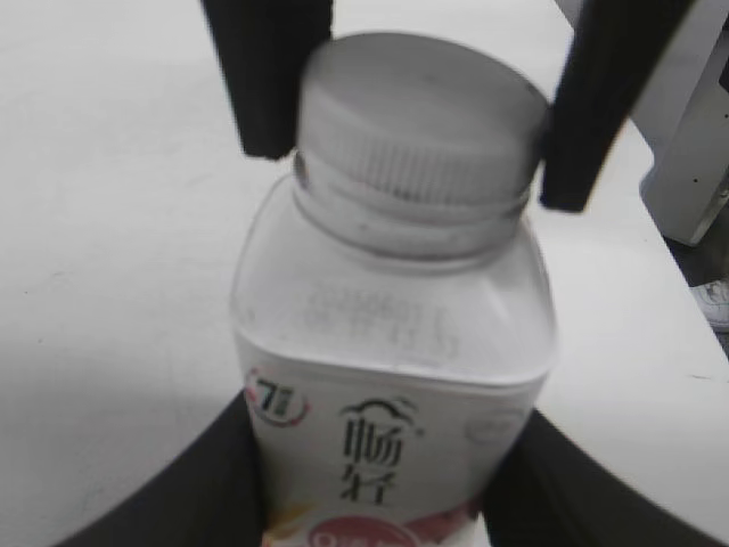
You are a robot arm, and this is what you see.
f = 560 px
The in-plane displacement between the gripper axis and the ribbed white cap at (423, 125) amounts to 0.5cm right and 6.5cm up.
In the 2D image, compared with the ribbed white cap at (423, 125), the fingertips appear lower.
